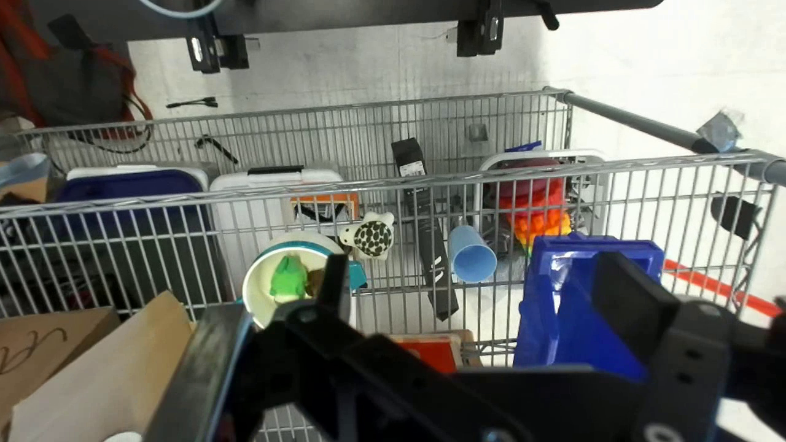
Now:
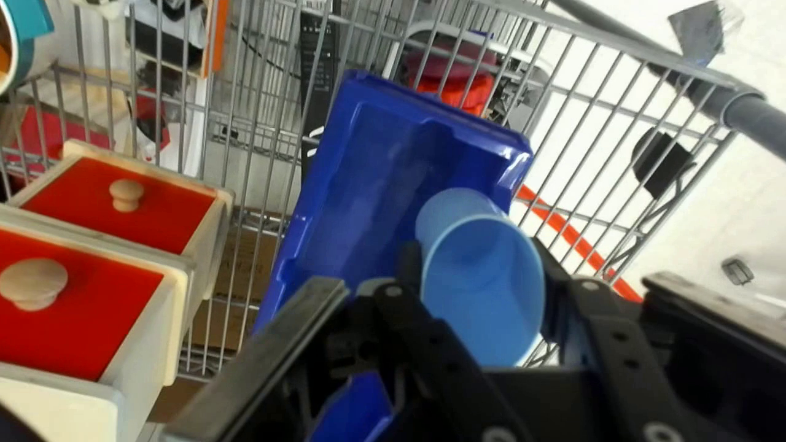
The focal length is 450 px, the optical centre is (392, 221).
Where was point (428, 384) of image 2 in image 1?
on the gripper
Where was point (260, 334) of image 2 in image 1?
on the gripper
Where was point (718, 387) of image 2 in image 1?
on the gripper
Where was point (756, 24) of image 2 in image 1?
[741, 54]
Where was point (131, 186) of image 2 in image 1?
hidden
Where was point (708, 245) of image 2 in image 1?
out of view
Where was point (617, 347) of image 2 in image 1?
on the gripper
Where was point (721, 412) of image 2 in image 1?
on the gripper
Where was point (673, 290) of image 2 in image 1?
moved
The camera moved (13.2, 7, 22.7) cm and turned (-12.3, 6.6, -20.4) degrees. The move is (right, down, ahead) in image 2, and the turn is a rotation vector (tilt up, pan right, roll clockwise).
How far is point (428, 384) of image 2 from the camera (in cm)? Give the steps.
Match in image 1: it moves with the camera, so can't triangulate
Depth ~ 8.3 cm
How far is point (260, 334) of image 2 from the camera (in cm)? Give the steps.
Match in image 1: it moves with the camera, so can't triangulate
Depth ~ 10.6 cm
